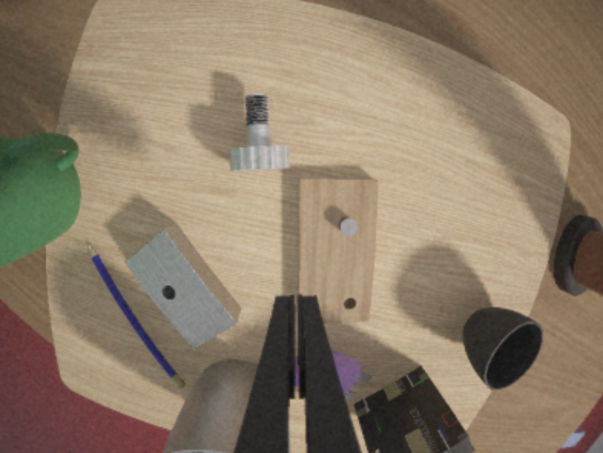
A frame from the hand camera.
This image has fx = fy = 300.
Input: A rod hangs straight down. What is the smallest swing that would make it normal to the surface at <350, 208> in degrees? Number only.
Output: 1
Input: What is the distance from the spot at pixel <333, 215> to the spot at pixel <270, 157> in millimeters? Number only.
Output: 62
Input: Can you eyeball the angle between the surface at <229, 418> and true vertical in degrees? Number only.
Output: 1
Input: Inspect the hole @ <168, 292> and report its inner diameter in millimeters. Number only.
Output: 11
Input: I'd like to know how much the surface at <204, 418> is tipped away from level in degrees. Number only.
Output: 89
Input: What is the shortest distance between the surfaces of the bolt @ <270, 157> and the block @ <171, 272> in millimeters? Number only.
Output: 58
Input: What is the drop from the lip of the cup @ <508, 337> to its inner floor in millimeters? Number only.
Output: 52
